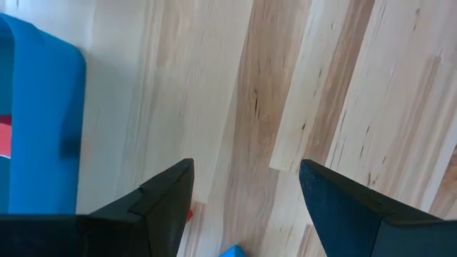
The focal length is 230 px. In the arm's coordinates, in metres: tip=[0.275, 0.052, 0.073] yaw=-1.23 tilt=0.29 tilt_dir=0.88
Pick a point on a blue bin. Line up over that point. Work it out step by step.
Blue bin: pixel (41, 63)
Going straight down, the gripper lands at: (258, 142)
Error right in the image ≈ -0.148 m
Error up in the image ≈ 0.061 m
Image right, in the arm's axes = (cos(yaw), sin(yaw)) = (cos(-1.23), sin(-1.23)) = (0.334, -0.942)
Image up, in the arm's axes = (-sin(yaw), cos(yaw)) = (0.942, 0.334)
Move = error right · image right + error up · image up = -0.148 · (0.334, -0.942) + 0.061 · (0.942, 0.334) = (0.008, 0.160) m
New position = tip + move = (0.275, 0.052) + (0.008, 0.160) = (0.283, 0.212) m
Distance to move = √(0.008² + 0.160²) = 0.160 m
Lined up already (within 0.02 m)? 0.160 ≥ 0.02, so no
